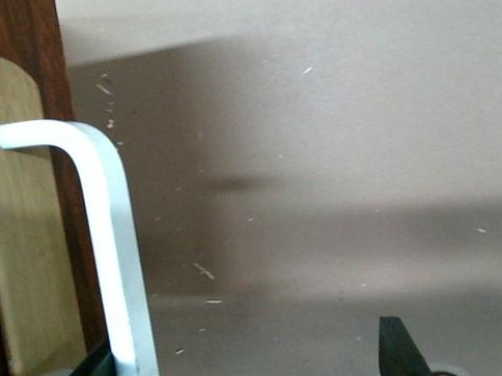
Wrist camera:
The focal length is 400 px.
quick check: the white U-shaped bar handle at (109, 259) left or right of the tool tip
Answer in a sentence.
Aligning the TCP with the white U-shaped bar handle at (109, 259) requires a shift to the left.
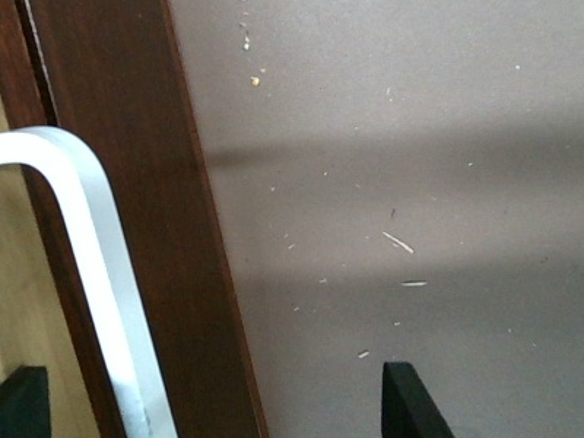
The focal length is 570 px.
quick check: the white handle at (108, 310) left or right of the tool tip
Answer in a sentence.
Aligning the TCP with the white handle at (108, 310) requires a shift to the left.
